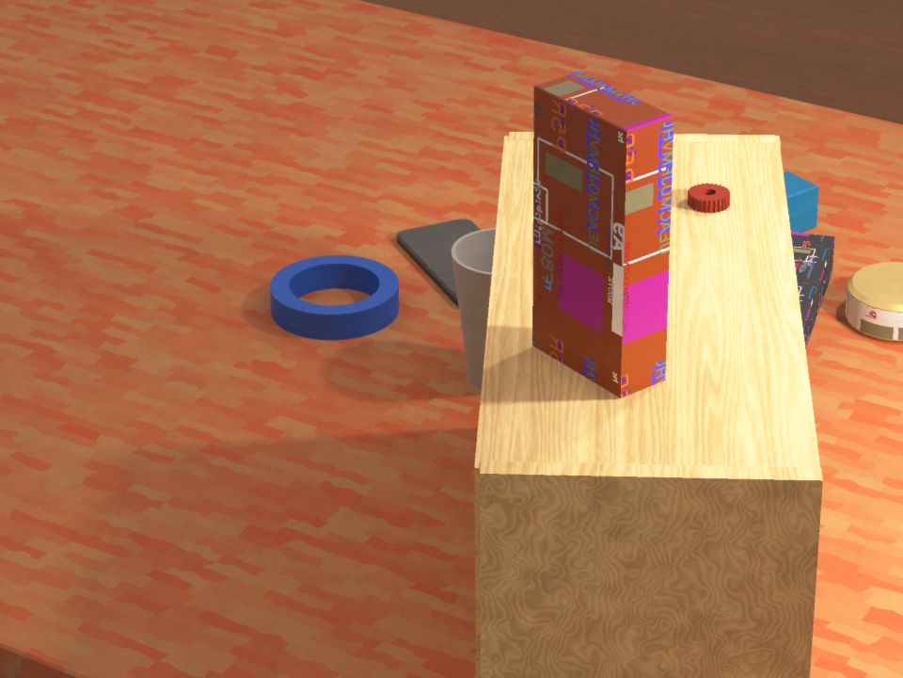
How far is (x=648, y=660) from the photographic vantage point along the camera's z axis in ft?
5.25

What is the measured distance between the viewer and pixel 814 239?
2.28m

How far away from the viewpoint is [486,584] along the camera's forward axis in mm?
1581

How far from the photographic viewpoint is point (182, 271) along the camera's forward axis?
7.602ft

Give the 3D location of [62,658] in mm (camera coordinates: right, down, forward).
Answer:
(-263, 216, 1816)

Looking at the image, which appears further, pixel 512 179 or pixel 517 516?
pixel 512 179

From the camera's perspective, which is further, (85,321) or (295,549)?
(85,321)

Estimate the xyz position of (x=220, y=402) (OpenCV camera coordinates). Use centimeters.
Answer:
(-18.2, 5.0, 211.8)

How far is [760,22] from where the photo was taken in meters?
4.96

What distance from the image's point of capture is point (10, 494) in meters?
2.00

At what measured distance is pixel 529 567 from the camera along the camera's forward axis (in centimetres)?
157.4

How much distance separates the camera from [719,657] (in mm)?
1597

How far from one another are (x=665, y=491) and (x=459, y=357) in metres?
0.65

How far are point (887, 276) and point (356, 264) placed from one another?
1.457ft

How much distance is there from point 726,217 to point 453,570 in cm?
31.6

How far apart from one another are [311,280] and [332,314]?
0.09 meters

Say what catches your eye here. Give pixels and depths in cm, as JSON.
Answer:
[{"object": "gear", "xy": [708, 198], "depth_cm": 184.2}]

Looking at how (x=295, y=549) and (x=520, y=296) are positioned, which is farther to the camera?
(x=295, y=549)
